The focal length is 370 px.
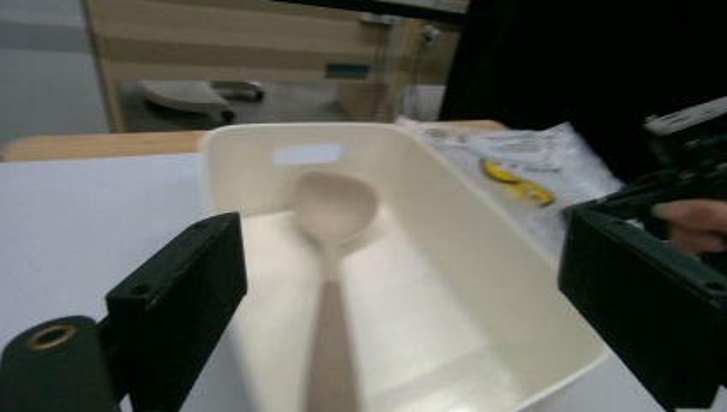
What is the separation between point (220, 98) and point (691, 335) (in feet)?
6.420

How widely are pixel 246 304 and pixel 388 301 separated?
0.377ft

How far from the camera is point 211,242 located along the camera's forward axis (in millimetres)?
79

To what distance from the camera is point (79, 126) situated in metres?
1.257

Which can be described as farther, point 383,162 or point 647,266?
point 383,162

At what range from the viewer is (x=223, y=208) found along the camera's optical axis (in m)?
0.344

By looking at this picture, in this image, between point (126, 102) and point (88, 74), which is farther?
point (126, 102)

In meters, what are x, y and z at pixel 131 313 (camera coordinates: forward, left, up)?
(0.058, 0.037, -0.017)

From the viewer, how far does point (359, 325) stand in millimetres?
290

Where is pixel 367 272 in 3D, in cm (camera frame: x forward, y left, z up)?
(33.6, -0.3, -5.9)

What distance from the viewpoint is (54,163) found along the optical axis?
373mm

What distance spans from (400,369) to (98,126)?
1.450 metres

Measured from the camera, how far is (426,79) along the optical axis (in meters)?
1.824

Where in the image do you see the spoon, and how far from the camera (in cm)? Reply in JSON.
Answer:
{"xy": [331, 258], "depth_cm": 32.6}

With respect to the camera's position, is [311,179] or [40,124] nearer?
[311,179]

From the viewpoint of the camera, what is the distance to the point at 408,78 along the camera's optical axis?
1.773 metres

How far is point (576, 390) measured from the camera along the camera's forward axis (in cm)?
27.9

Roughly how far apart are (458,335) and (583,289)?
0.737 ft
